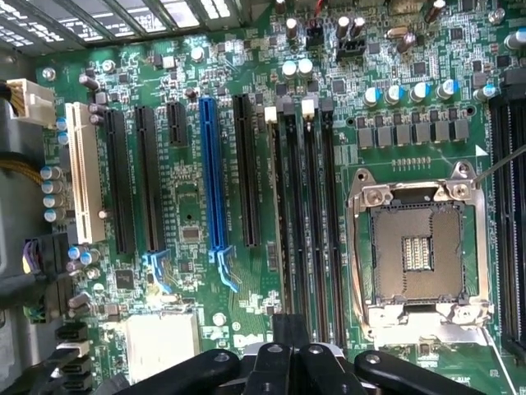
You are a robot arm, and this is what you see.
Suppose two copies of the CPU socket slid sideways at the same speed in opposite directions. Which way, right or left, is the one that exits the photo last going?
left
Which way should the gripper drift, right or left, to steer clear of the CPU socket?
left
